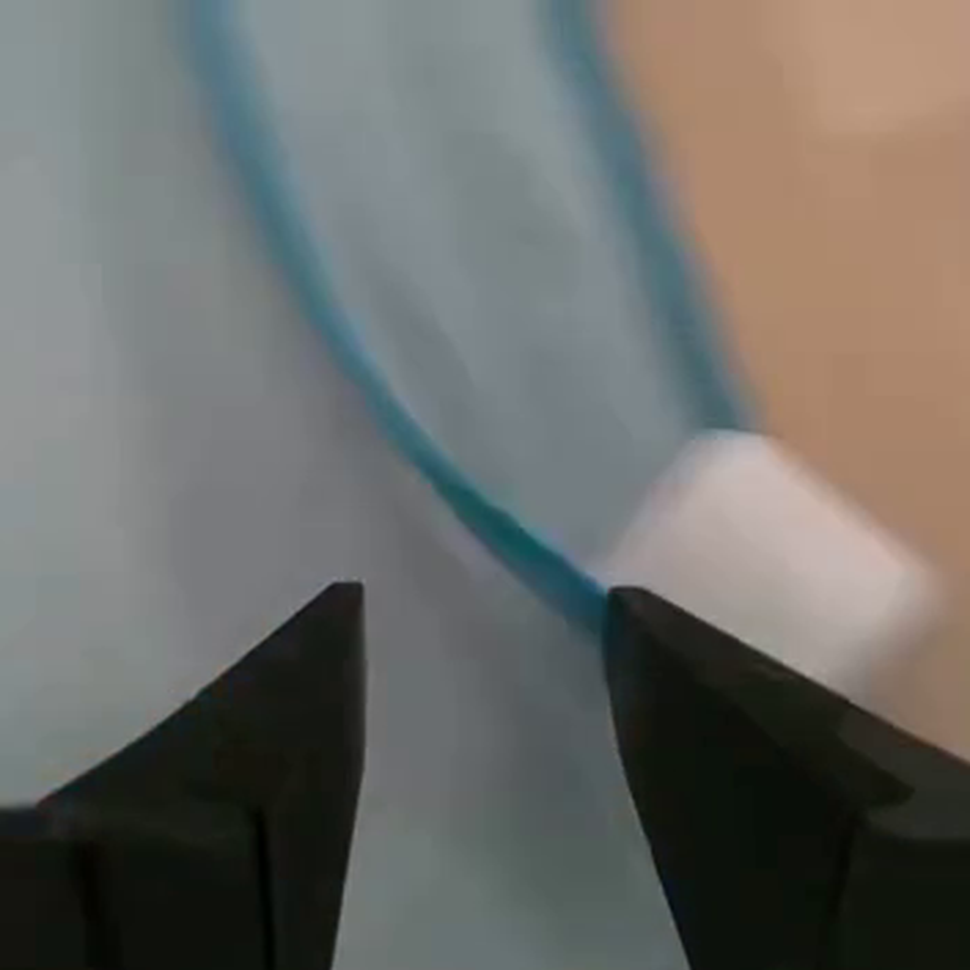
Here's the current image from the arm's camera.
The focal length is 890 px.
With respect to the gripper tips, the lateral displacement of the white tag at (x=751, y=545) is 5 centimeters right.
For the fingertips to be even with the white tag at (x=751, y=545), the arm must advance 4 centimeters.
